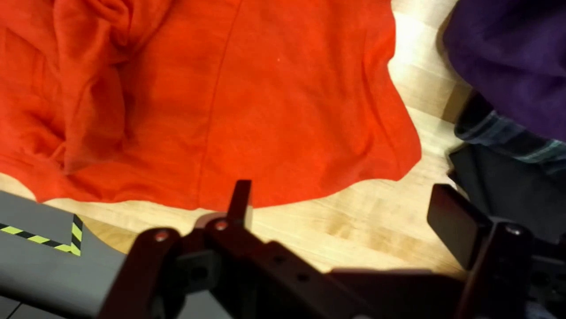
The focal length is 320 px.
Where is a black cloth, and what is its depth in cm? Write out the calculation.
Location: (514, 192)
Endpoints: (497, 216), (522, 161)
Size in pixels = √((522 − 497)² + (216 − 161)²) = 60 px
Actual size ≈ 4.4 cm
Distance from the camera = focal length × actual size / size in pixels = 320 × 4.4 / 60 = 23.5 cm
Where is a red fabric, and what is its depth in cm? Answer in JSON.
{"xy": [171, 98], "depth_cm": 24.4}
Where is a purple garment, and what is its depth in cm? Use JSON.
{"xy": [506, 33], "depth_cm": 18.5}
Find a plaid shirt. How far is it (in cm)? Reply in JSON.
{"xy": [486, 129], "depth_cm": 21.8}
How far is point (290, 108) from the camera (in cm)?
24.6
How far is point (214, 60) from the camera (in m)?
0.23
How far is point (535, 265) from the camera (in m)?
0.11
